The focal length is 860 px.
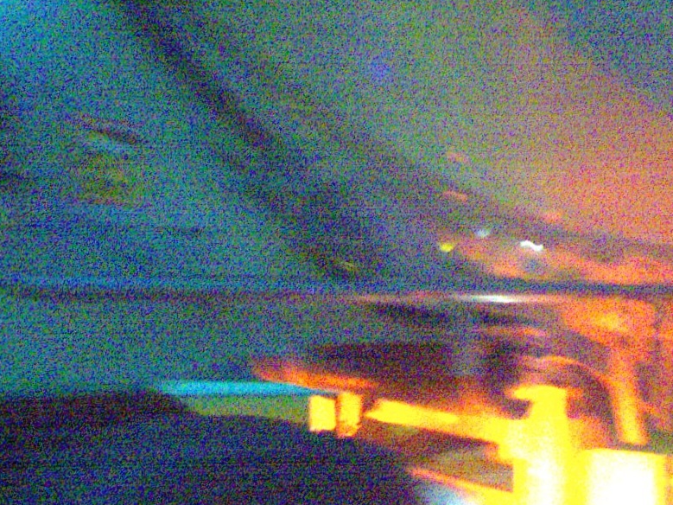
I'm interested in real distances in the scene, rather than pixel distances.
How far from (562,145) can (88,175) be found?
160 cm

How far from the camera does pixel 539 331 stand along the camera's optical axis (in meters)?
3.08

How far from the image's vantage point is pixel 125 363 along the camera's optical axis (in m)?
2.81

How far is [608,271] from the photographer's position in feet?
11.2

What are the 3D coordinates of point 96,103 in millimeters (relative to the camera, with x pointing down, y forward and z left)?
(-440, 2889, 722)

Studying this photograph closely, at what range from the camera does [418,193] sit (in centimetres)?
310

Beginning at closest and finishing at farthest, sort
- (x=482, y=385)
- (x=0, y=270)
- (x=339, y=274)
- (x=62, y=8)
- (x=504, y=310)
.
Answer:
(x=62, y=8) < (x=0, y=270) < (x=339, y=274) < (x=504, y=310) < (x=482, y=385)

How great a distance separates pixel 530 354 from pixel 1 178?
5.93ft

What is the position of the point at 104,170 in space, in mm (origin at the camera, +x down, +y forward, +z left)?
(-242, 2913, 707)

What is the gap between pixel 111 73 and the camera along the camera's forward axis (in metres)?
2.71

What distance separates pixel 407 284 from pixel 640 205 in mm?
990

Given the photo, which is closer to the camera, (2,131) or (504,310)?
(2,131)

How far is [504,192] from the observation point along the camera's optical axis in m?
3.23

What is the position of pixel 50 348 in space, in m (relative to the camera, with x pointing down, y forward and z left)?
(0.28, 2.79, 0.84)

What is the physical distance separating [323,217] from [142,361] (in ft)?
2.34

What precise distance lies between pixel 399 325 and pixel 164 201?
3.08ft

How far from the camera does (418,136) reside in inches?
126

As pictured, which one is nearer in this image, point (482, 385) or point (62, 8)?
point (62, 8)

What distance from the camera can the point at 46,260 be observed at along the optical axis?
9.67 ft

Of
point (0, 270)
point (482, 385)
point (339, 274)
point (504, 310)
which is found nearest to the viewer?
point (0, 270)

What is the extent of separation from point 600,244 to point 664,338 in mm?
690

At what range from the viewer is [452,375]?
149 inches
